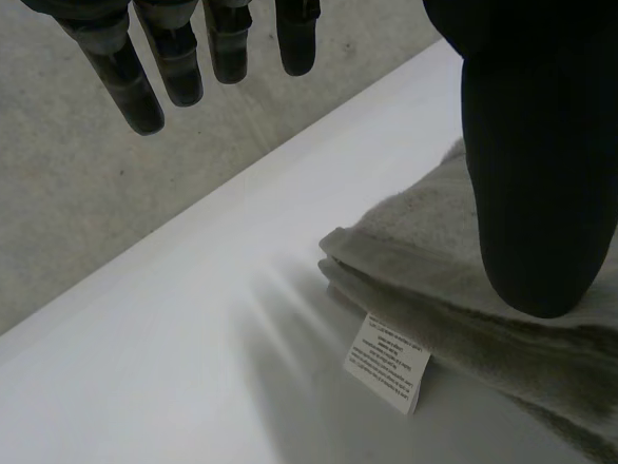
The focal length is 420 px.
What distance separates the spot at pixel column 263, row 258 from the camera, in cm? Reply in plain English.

The spot at pixel column 263, row 258 has a depth from the camera of 35.5 centimeters.

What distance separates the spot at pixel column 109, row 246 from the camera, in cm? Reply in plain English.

The estimated depth of the spot at pixel column 109, row 246 from the camera is 63.3 centimeters.

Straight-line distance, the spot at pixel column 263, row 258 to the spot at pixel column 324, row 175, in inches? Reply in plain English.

The 3D distance between the spot at pixel column 263, row 258 and the spot at pixel column 324, row 175 comes to 5.7 inches.

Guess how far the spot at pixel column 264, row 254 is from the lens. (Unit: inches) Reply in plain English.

From the viewpoint of this photo, the spot at pixel column 264, row 254 is 14.2 inches away.

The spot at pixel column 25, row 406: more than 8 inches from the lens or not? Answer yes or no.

yes

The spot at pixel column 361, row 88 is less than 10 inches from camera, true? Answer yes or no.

no

